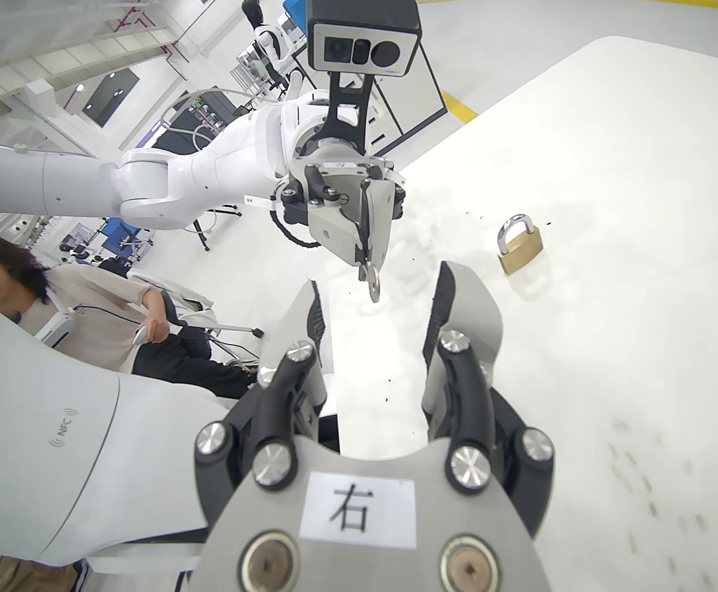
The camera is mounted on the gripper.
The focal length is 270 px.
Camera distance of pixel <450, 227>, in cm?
36.0 cm
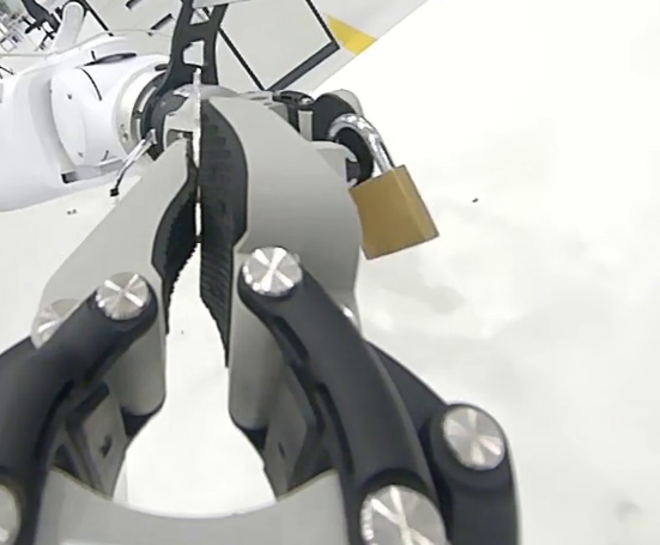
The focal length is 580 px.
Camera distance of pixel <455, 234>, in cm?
39.3 cm
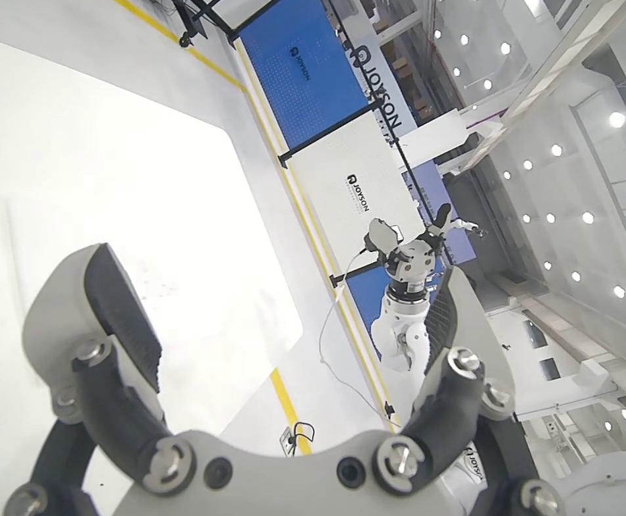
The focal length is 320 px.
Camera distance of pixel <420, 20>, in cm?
602.2 cm
